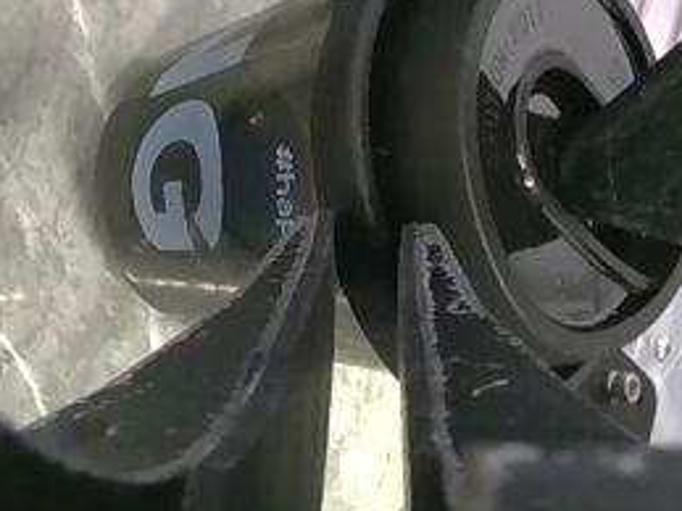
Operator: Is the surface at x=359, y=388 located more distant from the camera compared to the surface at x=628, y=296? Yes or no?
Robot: Yes
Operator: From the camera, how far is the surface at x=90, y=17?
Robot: About 23.0 cm
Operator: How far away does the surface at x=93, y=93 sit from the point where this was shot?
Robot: About 23.1 cm
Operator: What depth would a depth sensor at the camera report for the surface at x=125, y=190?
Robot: About 22.0 cm
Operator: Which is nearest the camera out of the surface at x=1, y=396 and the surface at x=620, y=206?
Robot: The surface at x=620, y=206
